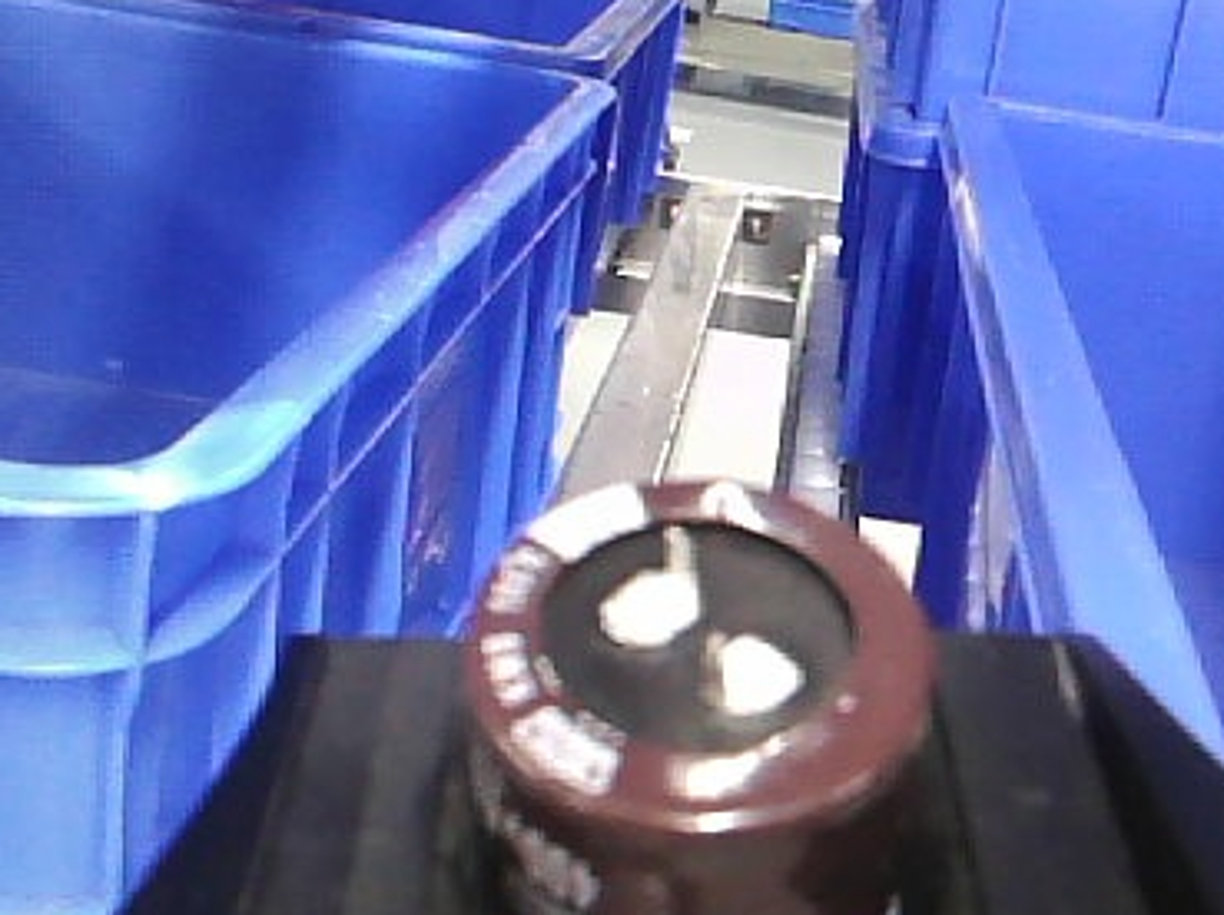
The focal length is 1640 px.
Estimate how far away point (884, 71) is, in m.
0.77
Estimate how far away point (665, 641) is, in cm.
9.8
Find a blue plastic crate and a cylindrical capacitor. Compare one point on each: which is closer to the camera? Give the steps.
Blue plastic crate: pixel (117, 336), depth: about 66.7 cm
Cylindrical capacitor: pixel (701, 668), depth: about 9.7 cm
Compare the depths: 9.7 < 66.7
Closer to the camera: cylindrical capacitor
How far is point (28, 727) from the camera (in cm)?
25.4
